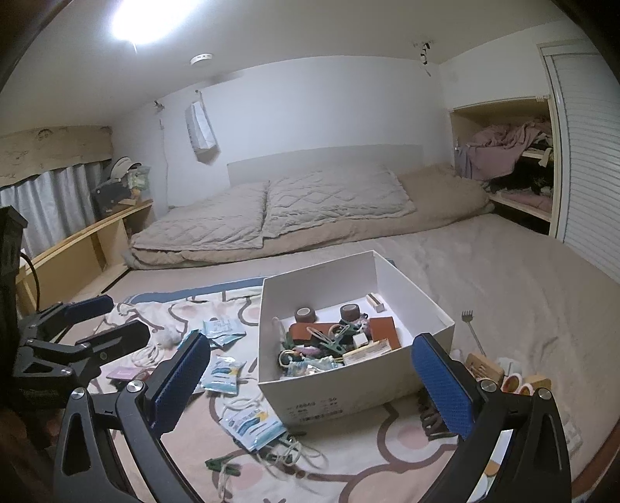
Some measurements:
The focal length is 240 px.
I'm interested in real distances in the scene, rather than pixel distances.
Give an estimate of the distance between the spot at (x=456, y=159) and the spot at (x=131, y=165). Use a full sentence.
From the spot at (x=456, y=159) to the spot at (x=131, y=165) it is 195.5 centimeters.
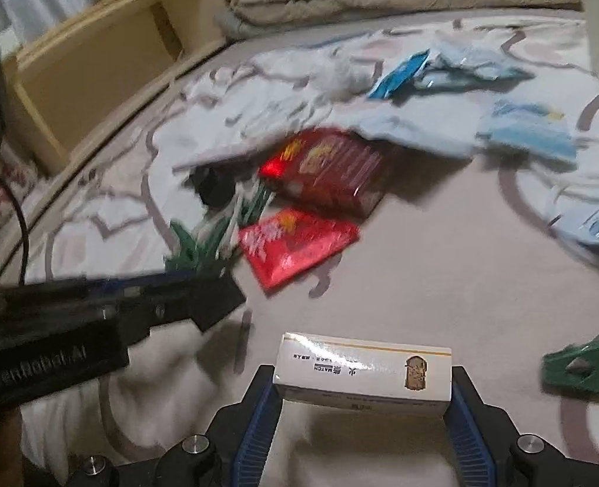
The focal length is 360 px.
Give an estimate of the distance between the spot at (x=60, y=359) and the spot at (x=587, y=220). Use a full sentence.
From the spot at (x=60, y=359) to the spot at (x=587, y=220) it is 22.2 centimeters.
